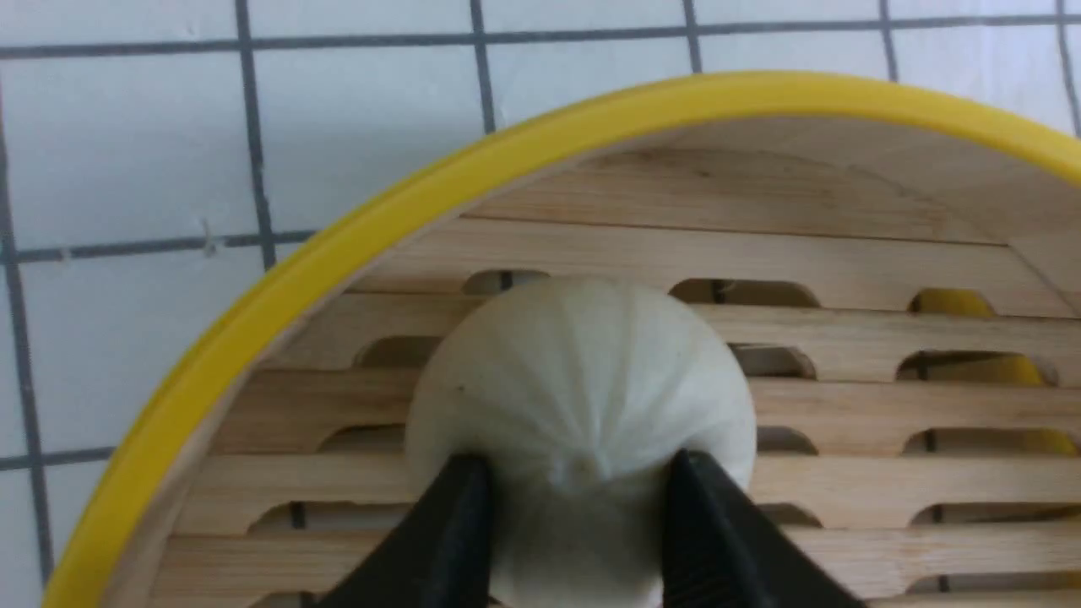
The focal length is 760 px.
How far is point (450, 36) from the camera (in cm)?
19.8
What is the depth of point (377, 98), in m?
0.194
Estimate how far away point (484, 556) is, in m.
0.117
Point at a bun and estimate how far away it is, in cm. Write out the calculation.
Location: (582, 371)
Edge pixels: (404, 442), (756, 442)
Span in pixels = 756 - 404 = 352 px
Real span ~ 5.5 cm
Depth = focal length * real span / span in pixels = 760 * 5.5 / 352 = 11.9 cm
